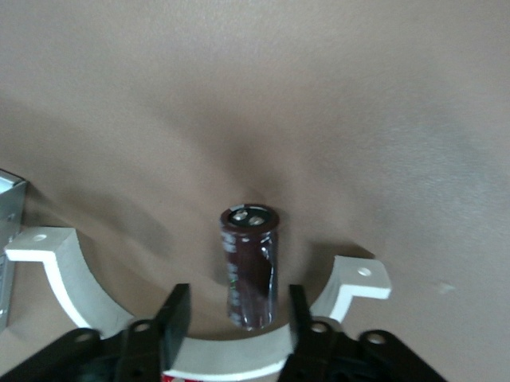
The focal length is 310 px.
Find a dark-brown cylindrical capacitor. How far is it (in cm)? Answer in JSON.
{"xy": [249, 226], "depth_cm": 14.8}
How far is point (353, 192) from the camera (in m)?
0.158
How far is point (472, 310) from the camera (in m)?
0.186
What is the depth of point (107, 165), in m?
0.160
